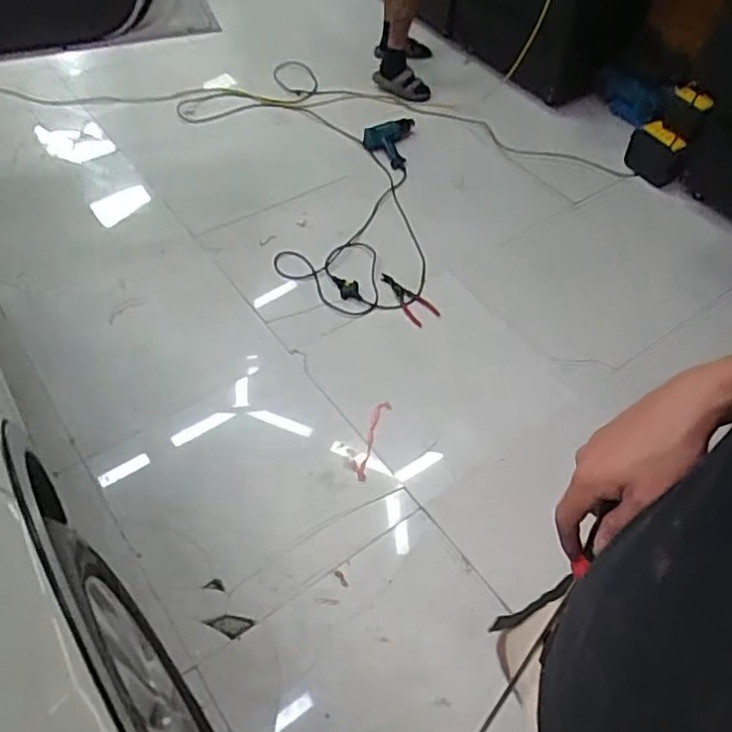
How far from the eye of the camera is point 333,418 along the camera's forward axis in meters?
1.668

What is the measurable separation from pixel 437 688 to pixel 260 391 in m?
0.876

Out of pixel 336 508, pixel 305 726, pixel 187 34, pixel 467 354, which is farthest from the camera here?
pixel 187 34

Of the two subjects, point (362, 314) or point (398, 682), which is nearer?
point (398, 682)

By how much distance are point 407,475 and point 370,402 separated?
0.227 metres

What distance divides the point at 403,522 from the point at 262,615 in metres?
0.382

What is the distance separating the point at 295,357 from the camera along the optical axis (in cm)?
181.6

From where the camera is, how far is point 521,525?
4.975 feet

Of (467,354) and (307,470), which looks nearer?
(307,470)

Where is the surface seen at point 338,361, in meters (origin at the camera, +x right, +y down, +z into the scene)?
(-0.076, -0.012, 1.810)

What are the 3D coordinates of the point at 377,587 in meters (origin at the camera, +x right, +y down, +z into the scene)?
(0.027, 0.500, 1.421)

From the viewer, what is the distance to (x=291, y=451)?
163.2cm

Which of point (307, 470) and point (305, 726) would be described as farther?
point (307, 470)

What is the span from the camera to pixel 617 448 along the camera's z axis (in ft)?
1.410

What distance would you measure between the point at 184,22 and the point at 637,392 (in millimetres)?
1947

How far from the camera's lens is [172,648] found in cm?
131.8

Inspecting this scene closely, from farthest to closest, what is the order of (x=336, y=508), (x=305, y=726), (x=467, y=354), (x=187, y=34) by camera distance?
(x=187, y=34) → (x=467, y=354) → (x=336, y=508) → (x=305, y=726)

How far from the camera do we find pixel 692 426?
40.3 centimetres

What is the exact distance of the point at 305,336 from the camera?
1.853 metres

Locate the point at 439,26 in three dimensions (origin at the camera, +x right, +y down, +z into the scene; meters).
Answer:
(0.294, -1.340, 2.512)

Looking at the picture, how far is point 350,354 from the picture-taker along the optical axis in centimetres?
182.4

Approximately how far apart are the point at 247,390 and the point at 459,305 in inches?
27.55

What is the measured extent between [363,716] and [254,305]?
117.6 centimetres
